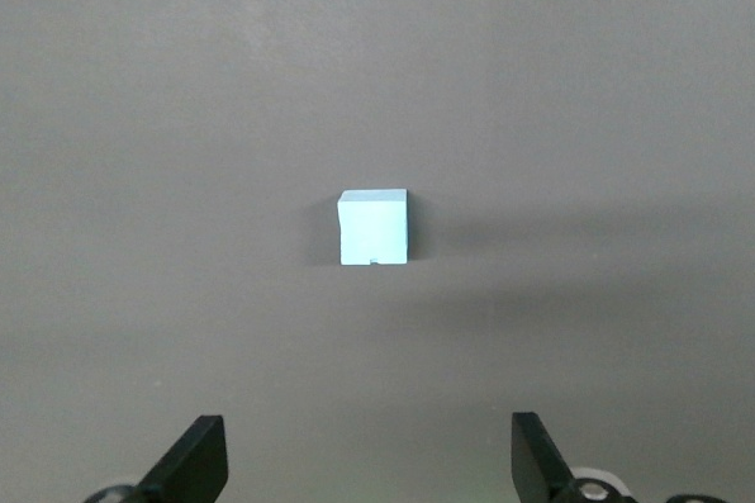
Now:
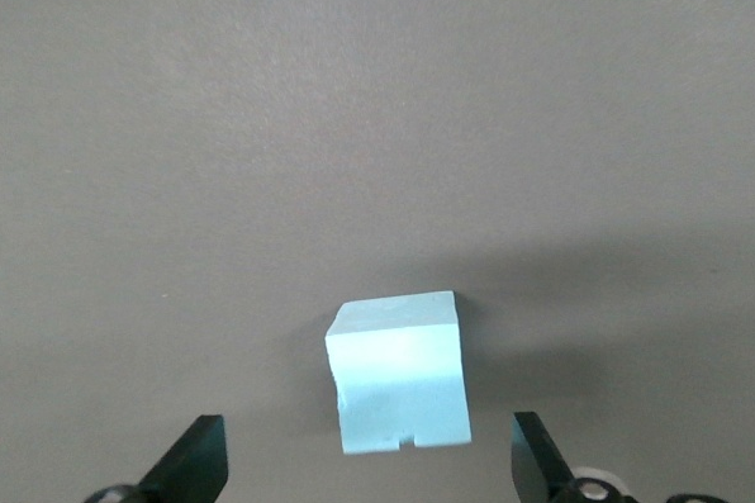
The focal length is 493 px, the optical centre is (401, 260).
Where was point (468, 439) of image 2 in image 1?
[405, 262]
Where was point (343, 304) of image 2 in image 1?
[345, 191]
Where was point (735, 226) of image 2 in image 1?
[562, 167]
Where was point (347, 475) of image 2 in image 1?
[338, 289]
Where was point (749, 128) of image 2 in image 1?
[574, 114]
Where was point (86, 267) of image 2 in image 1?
[195, 156]
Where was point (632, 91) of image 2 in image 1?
[514, 86]
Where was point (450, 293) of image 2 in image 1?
[404, 190]
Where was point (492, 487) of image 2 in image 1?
[419, 301]
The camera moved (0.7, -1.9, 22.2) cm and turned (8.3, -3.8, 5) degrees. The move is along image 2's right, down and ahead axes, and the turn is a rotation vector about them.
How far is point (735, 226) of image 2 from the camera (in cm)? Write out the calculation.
Same point in image 1: (562, 167)
Lens distortion: small
With the camera's turn undone = (562, 167) rotated by (-8.3, 3.8, -5) degrees = (590, 223)
Disparity in x = 590 - 735 = -145 px
Pixels from centre = 590 - 401 = 189 px
Depth = (focal length × move right - pixels from centre × move ahead) / disparity = (493 × 0.7 - 189 × 22.2) / (-145) = (345.1 - 4195.8) / (-145) = -3850.7 / (-145) = 26.6 cm
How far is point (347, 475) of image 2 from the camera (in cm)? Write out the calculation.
Same point in image 1: (338, 289)
Lens distortion: small
With the camera's turn undone = (338, 289) rotated by (-8.3, 3.8, -5) degrees = (376, 365)
Disparity in y = 365 - 475 = -110 px
Pixels from centre = 365 - 260 = 105 px
Depth = (focal length × move down - pixels from centre × move ahead) / disparity = (493 × (-1.9) - 105 × 22.2) / (-110) = (-936.7 - 2331) / (-110) = -3267.7 / (-110) = 29.7 cm
